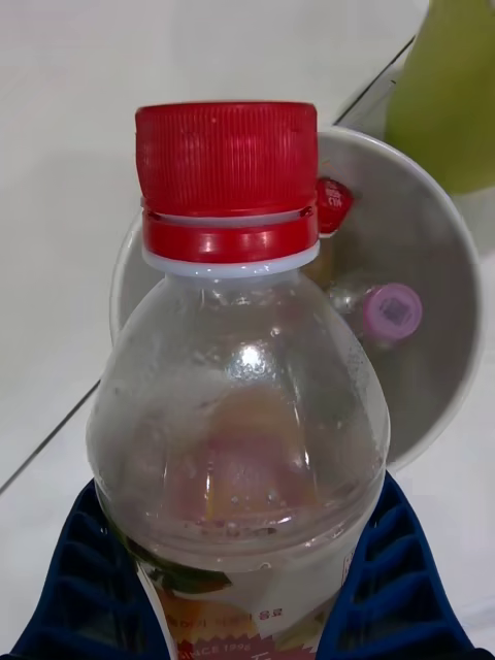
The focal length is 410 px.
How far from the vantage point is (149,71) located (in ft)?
1.418

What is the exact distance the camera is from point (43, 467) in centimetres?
45.8

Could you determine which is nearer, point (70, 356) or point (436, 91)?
point (436, 91)

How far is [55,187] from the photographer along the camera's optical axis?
44.7 cm

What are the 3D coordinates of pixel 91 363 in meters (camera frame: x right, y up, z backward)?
(-0.172, -0.035, -0.450)

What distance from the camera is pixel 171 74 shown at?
431 millimetres

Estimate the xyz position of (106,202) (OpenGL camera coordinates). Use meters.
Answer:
(-0.153, 0.142, -0.443)

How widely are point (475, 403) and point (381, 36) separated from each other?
1.311 ft

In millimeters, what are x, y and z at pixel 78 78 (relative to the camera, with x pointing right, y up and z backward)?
(-183, 277, -438)

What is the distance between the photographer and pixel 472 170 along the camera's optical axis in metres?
0.331

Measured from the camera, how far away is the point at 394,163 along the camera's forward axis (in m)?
0.191

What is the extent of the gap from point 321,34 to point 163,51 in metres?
0.168

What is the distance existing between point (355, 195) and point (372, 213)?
1.8cm

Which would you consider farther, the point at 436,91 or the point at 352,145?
the point at 436,91

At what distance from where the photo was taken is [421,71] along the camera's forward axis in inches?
11.55

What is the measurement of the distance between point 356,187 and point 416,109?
0.156 metres

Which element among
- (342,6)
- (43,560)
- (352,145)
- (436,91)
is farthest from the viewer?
(43,560)

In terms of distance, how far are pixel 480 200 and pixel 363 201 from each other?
0.919 feet

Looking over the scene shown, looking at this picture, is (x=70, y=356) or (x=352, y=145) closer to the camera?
(x=352, y=145)

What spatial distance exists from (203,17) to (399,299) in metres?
0.412

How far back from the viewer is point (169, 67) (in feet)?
1.413

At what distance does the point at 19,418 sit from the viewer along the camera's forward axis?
0.459m

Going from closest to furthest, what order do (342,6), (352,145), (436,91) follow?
(352,145), (436,91), (342,6)
